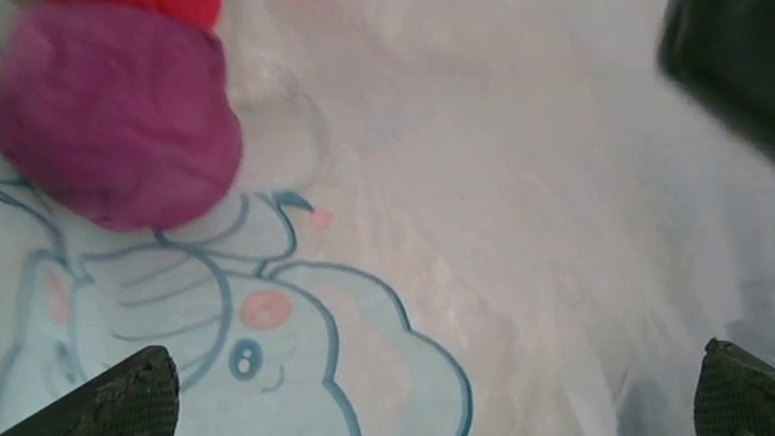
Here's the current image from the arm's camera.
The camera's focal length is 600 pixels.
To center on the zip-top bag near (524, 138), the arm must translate right.
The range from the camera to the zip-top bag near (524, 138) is 44.0 cm.
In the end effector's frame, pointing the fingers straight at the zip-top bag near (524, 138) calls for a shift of 6.6 cm to the right and 10.9 cm down.
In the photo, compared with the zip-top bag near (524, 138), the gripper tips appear lower.
